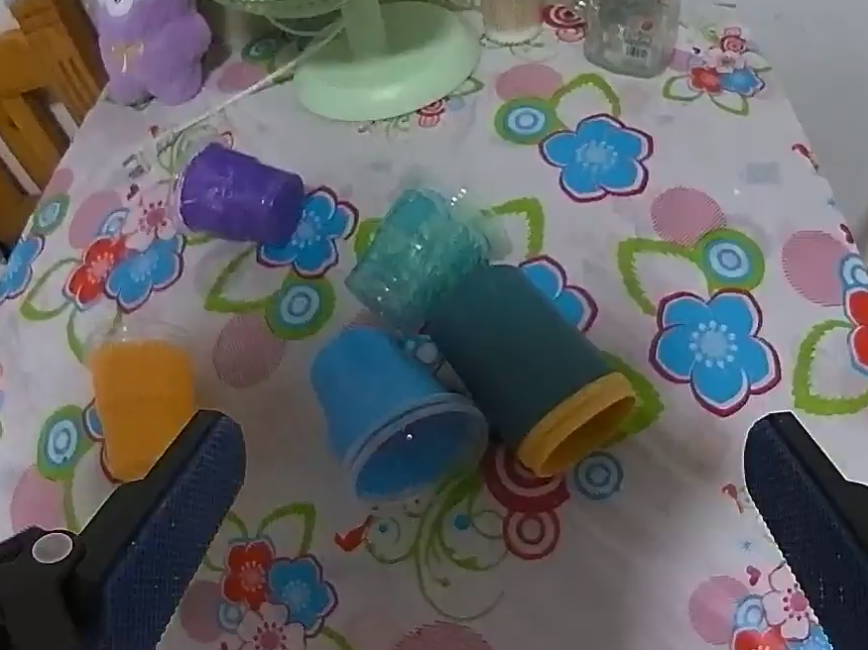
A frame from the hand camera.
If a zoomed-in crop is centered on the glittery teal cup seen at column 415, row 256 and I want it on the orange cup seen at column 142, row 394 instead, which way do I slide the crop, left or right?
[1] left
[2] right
1

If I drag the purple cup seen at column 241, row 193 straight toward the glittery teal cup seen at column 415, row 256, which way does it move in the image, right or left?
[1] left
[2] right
2

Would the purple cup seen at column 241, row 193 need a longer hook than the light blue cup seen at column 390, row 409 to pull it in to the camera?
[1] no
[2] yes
2

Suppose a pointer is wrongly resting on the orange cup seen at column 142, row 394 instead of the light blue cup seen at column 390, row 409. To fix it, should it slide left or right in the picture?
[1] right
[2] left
1

